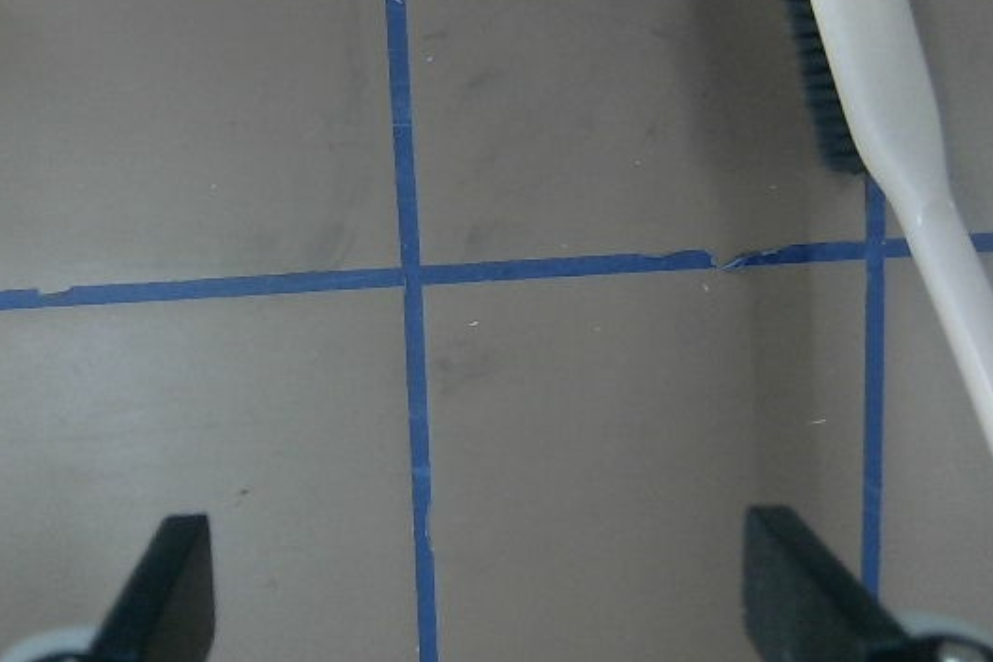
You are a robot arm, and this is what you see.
Question: How far must I translate sideways so my jaws align with the brush at pixel (x=869, y=96) in mm? A rough figure will do. Reply in plain English.
Answer: Best guess: 193 mm to the right.

Question: According to the camera on the gripper, do we move up or down to point at the brush at pixel (x=869, y=96)? Reply in plain English.
Answer: Up from the camera's view.

